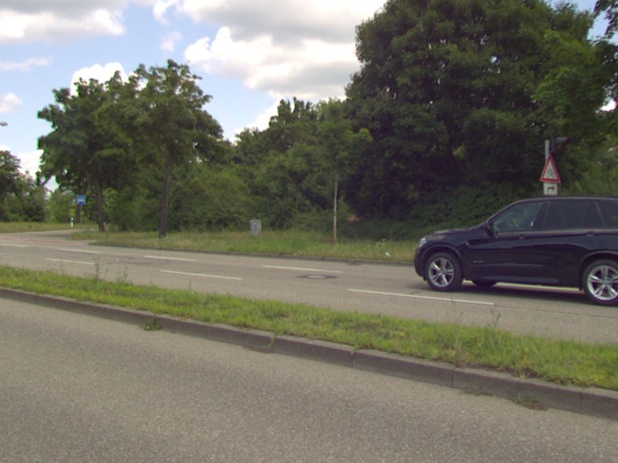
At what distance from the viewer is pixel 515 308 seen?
10.0m

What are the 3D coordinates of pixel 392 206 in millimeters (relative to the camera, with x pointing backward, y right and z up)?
(-34318, 4258, 1278)

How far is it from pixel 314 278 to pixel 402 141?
13066mm

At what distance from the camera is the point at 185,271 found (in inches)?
651

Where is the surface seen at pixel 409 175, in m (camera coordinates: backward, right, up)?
(-34.64, 5.21, 2.85)

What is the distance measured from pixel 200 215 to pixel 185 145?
33.0 feet

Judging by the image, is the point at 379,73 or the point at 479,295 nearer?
the point at 479,295

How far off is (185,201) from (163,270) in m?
25.5

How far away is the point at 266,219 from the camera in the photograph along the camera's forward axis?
37.1 meters

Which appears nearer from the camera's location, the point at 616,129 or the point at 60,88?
the point at 616,129

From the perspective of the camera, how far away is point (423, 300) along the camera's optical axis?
1122 centimetres

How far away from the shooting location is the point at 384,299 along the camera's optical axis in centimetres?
1108

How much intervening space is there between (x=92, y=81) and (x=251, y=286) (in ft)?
140

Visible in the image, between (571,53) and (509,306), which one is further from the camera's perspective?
(571,53)

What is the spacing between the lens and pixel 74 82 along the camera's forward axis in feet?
165

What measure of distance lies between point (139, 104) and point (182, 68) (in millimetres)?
3761

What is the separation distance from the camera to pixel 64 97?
48275mm

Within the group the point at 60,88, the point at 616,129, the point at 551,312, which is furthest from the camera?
the point at 60,88

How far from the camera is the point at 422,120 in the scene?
26.3m

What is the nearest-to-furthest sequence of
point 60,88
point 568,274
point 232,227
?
point 568,274 → point 232,227 → point 60,88

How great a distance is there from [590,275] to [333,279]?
600cm

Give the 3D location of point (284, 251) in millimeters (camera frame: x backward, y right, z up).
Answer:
(-23913, -880, -670)

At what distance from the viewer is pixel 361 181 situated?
1298 inches
